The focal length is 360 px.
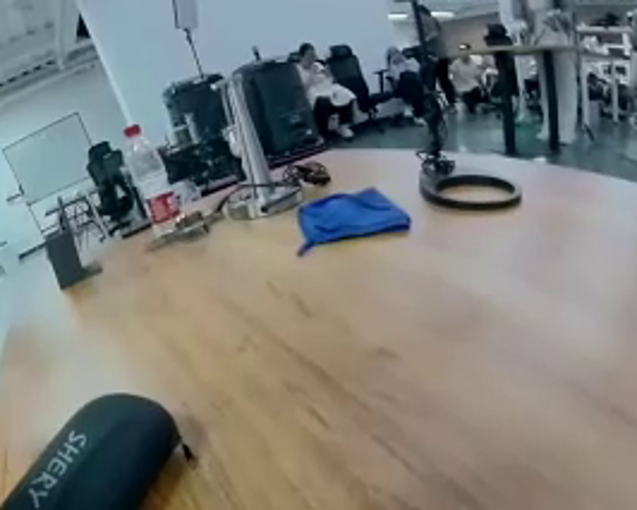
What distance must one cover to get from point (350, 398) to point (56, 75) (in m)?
5.636

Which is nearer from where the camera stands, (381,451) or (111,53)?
(381,451)

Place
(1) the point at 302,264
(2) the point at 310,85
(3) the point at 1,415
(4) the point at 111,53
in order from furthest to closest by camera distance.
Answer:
(2) the point at 310,85
(4) the point at 111,53
(1) the point at 302,264
(3) the point at 1,415

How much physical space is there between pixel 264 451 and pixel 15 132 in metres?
5.349

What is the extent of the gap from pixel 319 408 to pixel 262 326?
124mm

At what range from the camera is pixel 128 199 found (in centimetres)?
410.6

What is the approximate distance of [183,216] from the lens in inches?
27.40

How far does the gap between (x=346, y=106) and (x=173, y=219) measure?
422.3 cm

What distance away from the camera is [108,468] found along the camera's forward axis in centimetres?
14.5

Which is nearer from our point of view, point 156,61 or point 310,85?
point 156,61

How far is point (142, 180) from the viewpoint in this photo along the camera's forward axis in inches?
25.74

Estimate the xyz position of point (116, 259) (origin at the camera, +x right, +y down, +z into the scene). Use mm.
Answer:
(-392, -8, 659)

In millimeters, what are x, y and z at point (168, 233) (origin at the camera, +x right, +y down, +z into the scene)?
(-274, -51, 665)

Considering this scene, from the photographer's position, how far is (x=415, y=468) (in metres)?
0.195

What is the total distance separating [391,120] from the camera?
500.9 centimetres

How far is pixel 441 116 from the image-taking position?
0.678m

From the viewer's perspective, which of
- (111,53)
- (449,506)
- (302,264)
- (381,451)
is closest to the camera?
(449,506)

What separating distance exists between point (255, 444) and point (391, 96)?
540.8cm

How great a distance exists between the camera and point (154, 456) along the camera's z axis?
173 mm

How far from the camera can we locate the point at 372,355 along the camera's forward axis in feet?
0.959

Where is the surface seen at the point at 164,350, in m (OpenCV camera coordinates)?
(-0.148, 0.092, 0.329)

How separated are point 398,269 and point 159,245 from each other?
1.496ft

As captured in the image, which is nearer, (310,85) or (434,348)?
(434,348)
